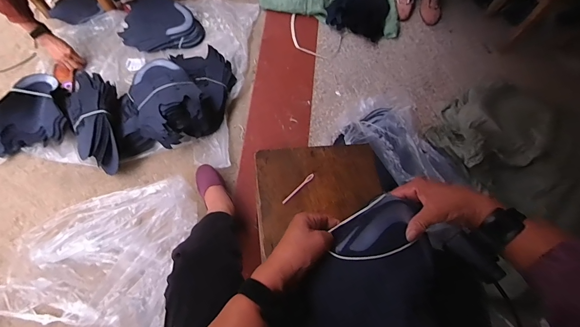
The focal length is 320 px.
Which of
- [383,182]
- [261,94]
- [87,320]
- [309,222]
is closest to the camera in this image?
[309,222]

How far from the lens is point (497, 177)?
1037 millimetres

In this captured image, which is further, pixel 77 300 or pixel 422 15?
pixel 422 15

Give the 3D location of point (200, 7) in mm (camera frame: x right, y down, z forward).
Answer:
(-366, -633, 1317)

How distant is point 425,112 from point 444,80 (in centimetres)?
18.0

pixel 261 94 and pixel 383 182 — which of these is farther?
pixel 261 94

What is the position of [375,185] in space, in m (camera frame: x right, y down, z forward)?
(0.162, 0.042, 0.615)

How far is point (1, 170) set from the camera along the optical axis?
3.399 feet

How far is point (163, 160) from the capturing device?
1.062 metres

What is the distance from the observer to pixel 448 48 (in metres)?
1.313

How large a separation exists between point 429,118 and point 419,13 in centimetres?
49.6

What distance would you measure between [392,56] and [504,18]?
1.603ft

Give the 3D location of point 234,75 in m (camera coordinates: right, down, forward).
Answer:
(-0.201, -0.317, 1.169)

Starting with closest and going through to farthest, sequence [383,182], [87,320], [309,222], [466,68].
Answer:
[309,222], [87,320], [383,182], [466,68]

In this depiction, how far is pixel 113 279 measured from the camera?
0.857m

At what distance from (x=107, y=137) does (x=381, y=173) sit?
2.754 ft

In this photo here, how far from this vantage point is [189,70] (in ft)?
3.575

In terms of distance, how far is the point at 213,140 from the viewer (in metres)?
1.064

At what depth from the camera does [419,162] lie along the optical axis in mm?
949

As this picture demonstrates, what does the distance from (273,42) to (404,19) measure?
1.817 feet

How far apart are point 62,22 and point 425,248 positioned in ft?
5.093

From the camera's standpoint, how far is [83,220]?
0.917 meters

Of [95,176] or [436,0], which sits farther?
[436,0]
